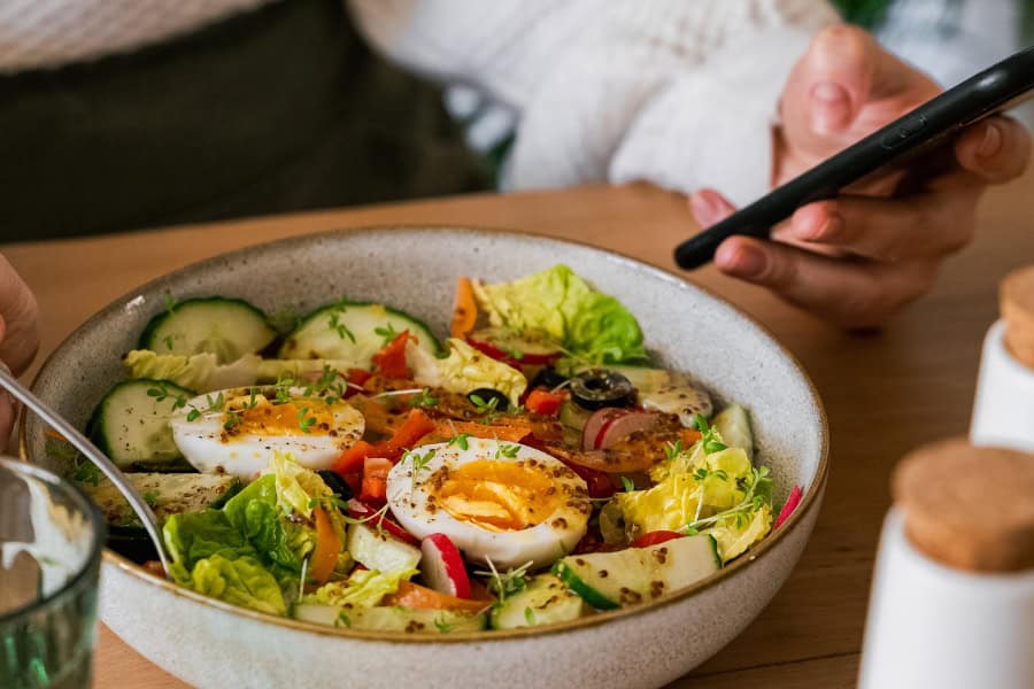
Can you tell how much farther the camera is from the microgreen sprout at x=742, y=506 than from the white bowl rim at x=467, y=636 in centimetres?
Estimated 8.9 centimetres.
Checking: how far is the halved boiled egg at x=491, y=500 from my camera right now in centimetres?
The halved boiled egg at x=491, y=500 sits about 51.3 centimetres away.
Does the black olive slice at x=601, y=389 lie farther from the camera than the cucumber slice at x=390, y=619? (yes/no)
yes
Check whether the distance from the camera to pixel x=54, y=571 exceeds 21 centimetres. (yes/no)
yes
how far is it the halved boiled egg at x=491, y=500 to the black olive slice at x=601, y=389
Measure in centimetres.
I'd say 7.4 centimetres.
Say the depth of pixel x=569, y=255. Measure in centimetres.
Pixel x=569, y=255 sits about 61.5 centimetres away.
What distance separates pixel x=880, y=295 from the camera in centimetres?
Roughly 64.0 centimetres from the viewpoint.
